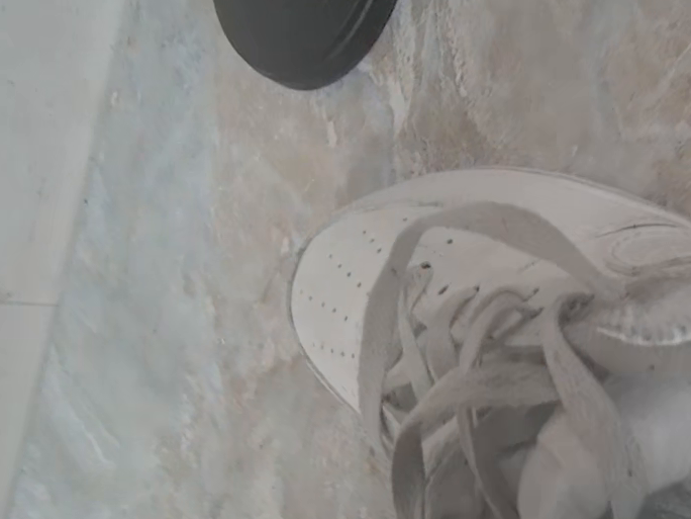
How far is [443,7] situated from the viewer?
272 mm

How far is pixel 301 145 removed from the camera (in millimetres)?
327

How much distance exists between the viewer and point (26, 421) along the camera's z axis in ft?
1.685

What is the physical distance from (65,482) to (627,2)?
1.382 ft

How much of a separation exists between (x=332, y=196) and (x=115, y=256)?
0.170 meters

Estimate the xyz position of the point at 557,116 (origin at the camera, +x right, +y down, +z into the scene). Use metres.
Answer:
(0.072, -0.046, 0.233)

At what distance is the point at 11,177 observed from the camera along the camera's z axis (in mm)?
502

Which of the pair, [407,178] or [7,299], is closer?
[407,178]

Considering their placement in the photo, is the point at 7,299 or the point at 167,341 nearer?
the point at 167,341

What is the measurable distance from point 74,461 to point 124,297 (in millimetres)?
113

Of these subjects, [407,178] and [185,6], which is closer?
[407,178]

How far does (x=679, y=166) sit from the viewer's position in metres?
0.199

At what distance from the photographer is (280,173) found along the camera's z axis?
1.106ft

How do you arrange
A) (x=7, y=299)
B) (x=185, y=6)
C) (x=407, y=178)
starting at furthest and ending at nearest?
(x=7, y=299)
(x=185, y=6)
(x=407, y=178)

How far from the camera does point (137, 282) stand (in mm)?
419

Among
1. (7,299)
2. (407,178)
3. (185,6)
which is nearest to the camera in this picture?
(407,178)

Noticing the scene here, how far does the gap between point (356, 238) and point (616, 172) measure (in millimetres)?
109

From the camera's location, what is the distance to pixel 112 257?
1.434ft

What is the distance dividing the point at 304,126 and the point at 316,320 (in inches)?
3.08

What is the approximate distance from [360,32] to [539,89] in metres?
0.085

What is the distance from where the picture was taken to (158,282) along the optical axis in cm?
40.5

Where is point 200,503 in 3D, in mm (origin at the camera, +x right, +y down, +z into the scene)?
(-71, 119, 375)

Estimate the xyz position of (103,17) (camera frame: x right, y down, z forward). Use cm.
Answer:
(-12.1, -11.9, 46.5)
